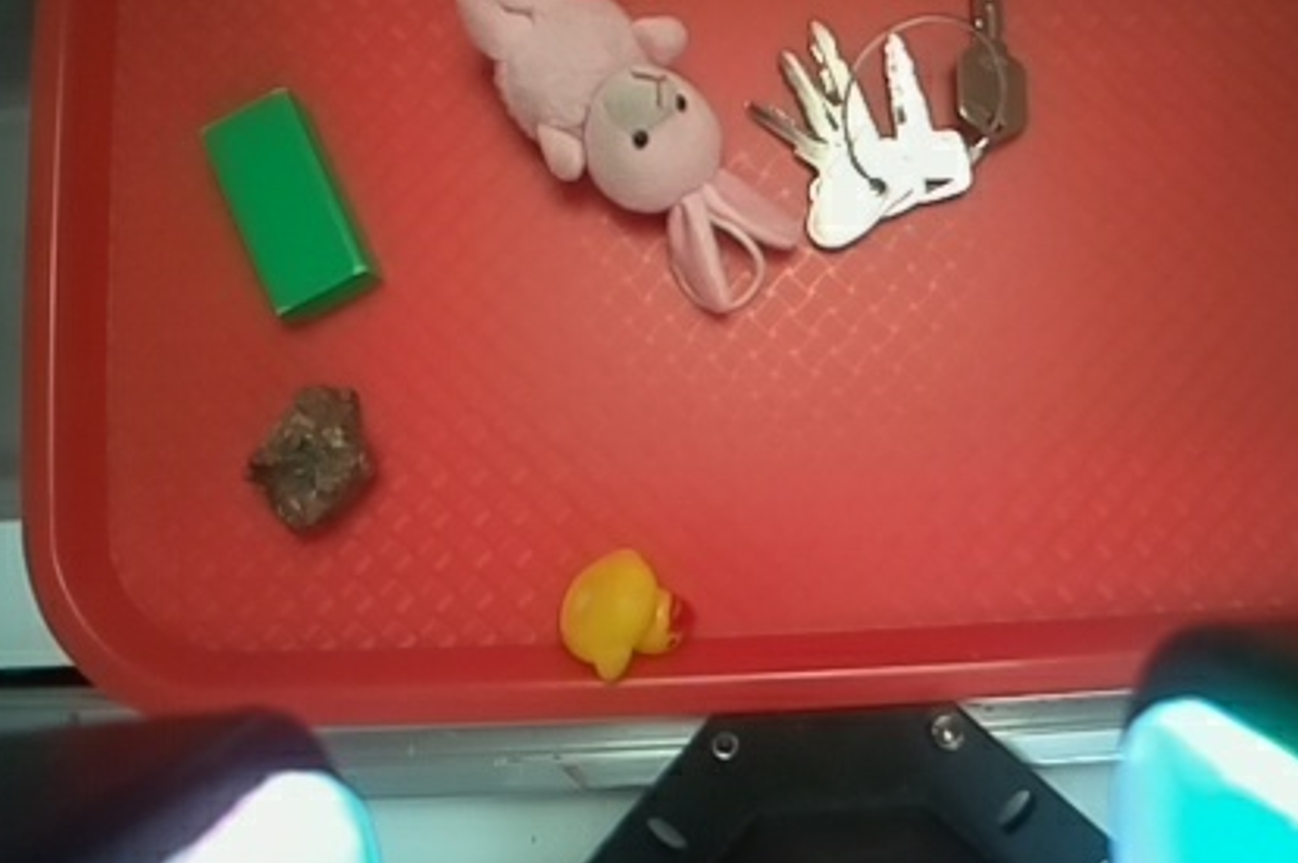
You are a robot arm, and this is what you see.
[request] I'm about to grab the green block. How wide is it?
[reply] For the green block, the width is 1.2 inches.
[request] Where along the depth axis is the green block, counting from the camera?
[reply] In this image, the depth of the green block is roughly 11.3 inches.
